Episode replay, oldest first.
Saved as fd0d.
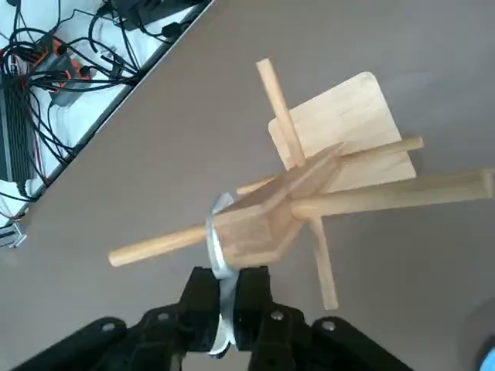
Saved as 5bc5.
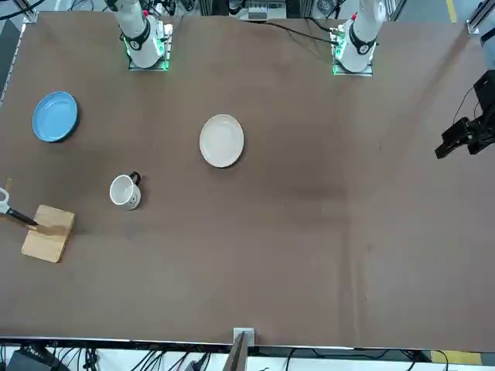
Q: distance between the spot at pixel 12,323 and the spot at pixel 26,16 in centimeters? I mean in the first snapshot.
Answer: 86.7 cm.
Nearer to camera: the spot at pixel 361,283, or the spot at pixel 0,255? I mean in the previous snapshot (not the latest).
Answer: The spot at pixel 361,283.
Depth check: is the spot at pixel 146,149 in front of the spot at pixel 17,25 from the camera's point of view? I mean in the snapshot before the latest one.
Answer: Yes.
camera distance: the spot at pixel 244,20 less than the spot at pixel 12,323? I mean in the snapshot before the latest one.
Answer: Yes.
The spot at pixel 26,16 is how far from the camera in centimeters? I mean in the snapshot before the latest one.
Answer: 63.9 cm.
